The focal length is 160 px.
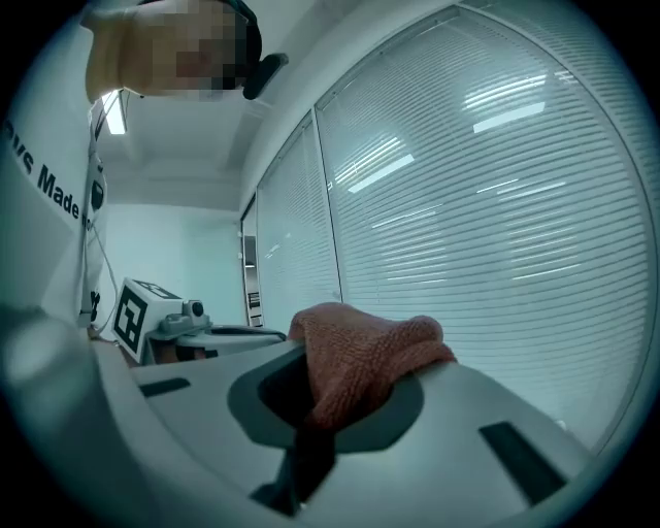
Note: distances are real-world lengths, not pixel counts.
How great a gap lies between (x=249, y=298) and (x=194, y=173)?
2206mm

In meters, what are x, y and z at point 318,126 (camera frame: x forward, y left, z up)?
(0.777, 0.073, 0.824)

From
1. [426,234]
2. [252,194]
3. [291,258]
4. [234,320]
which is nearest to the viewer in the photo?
[426,234]

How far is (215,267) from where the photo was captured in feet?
6.31

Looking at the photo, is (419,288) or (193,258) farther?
(193,258)

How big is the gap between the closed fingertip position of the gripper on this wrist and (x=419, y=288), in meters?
0.43

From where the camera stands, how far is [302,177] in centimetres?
90.9

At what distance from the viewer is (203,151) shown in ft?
5.71

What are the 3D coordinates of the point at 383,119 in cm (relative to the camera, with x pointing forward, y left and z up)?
(48.9, -21.8, 58.2)

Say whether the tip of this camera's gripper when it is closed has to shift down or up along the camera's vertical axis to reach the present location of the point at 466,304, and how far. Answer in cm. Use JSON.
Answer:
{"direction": "down", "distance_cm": 6.5}

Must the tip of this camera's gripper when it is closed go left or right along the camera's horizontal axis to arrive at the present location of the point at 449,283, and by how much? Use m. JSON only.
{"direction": "right", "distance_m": 0.338}

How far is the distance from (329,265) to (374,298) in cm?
26.2

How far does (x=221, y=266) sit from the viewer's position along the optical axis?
1978 mm

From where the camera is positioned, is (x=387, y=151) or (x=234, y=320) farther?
(x=234, y=320)

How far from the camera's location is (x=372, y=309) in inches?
21.77

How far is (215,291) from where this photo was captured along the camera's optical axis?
1878 millimetres

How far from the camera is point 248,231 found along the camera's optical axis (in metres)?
2.30

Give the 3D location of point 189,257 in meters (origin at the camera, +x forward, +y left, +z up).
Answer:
(1.717, 1.942, 0.048)

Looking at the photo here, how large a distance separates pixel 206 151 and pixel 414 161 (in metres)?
2.95

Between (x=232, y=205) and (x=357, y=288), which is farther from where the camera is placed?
(x=232, y=205)

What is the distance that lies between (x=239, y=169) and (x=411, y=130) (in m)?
2.89

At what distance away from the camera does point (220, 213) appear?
2.04 metres

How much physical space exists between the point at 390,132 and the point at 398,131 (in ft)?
0.12

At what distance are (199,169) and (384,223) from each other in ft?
9.81

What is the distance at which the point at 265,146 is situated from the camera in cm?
141.8

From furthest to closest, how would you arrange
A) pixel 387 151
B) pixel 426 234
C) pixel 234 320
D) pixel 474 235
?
pixel 234 320 > pixel 387 151 > pixel 426 234 > pixel 474 235

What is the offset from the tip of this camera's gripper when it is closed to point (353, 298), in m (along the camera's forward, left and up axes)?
(0.510, -0.101, -0.100)
